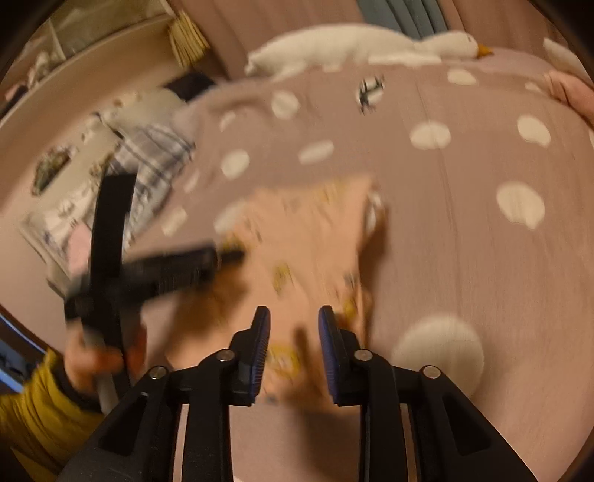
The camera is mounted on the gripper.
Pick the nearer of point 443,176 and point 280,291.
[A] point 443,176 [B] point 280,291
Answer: [B]
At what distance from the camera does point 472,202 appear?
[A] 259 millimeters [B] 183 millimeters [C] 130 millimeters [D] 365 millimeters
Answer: [B]
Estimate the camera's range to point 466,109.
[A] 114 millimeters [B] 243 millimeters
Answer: [B]
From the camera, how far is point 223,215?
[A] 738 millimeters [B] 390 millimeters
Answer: [B]
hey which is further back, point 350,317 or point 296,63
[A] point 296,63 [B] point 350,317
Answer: [A]
